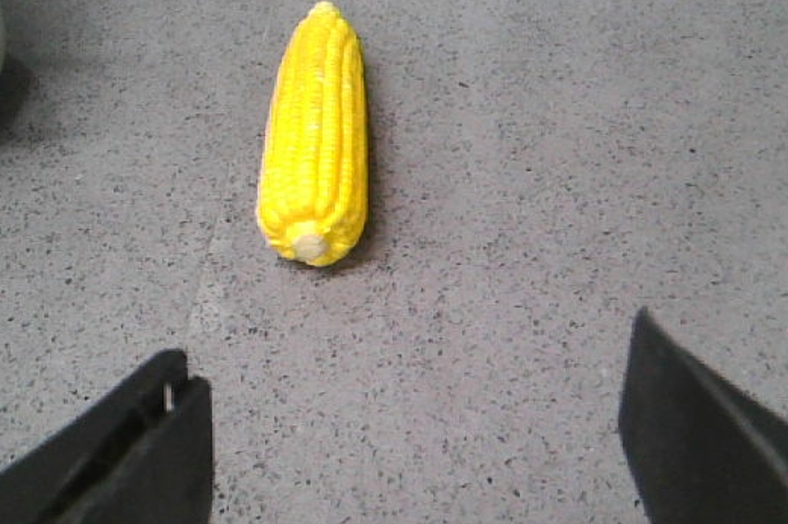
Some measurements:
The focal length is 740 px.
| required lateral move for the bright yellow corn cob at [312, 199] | left |
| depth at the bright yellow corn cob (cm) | 31.3 |
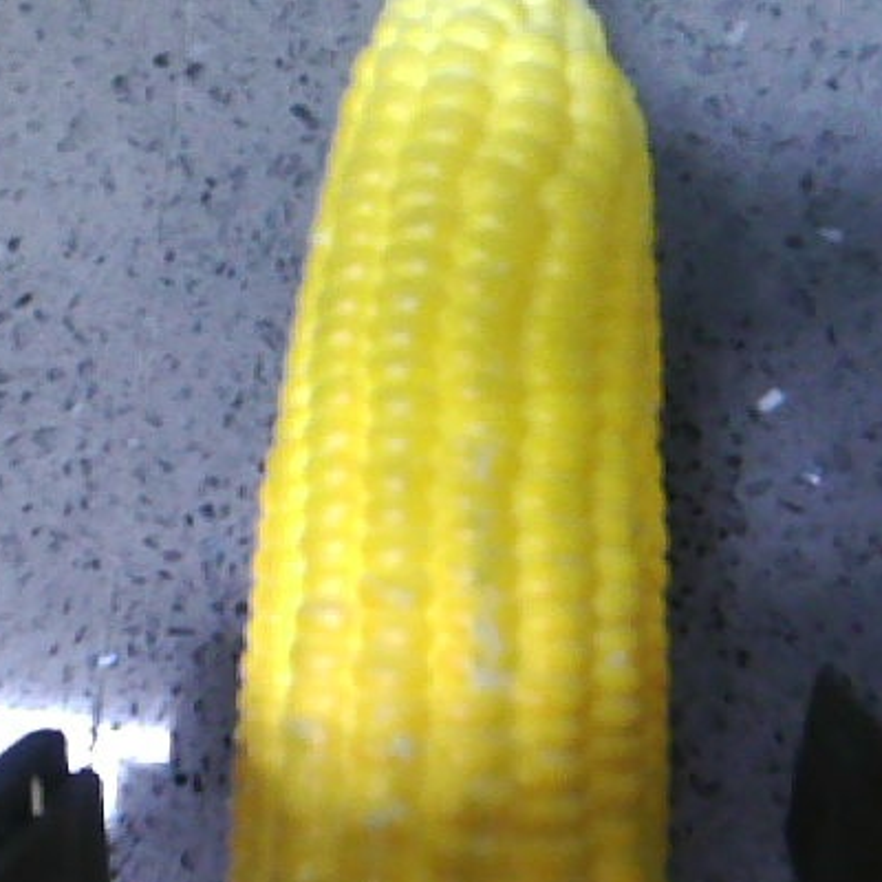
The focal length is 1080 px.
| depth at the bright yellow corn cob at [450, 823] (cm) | 10.5 |
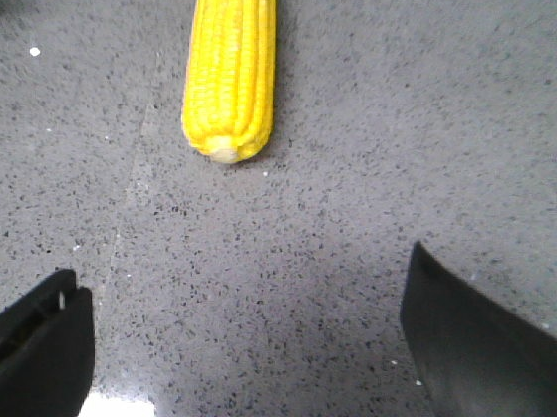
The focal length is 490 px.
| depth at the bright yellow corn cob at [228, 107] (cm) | 24.2 |
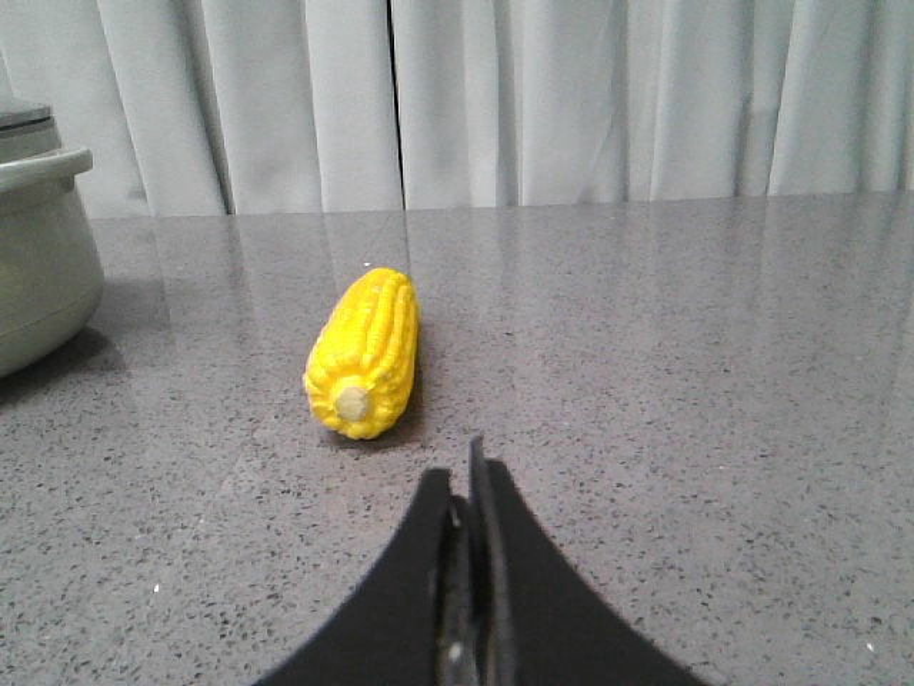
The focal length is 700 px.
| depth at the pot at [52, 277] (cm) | 39.5 |
